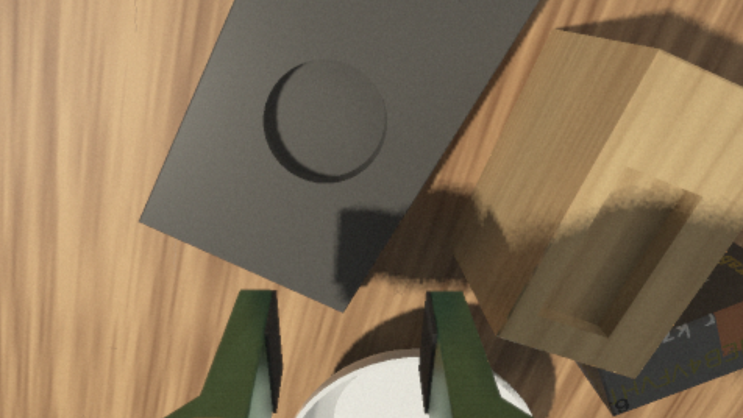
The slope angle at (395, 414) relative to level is 0°.
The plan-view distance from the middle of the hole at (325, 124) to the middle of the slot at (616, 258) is 7.0 cm.
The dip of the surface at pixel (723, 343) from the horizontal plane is 0°.
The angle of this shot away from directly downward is 22°.
